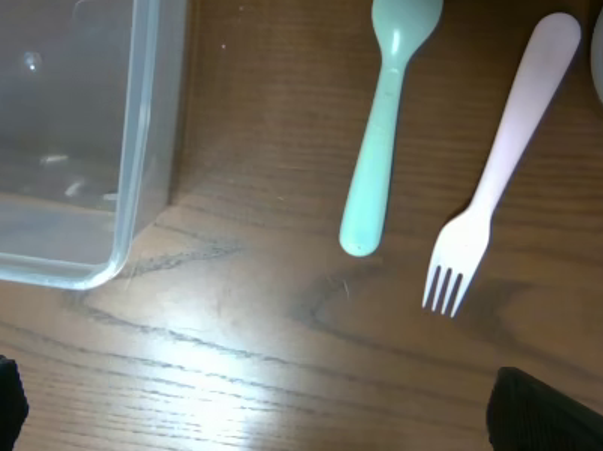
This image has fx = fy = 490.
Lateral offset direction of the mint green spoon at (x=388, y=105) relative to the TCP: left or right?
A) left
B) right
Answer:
B
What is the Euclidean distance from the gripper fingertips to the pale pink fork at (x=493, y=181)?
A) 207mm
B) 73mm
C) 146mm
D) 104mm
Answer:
A
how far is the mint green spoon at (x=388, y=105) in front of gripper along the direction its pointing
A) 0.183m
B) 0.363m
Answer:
A
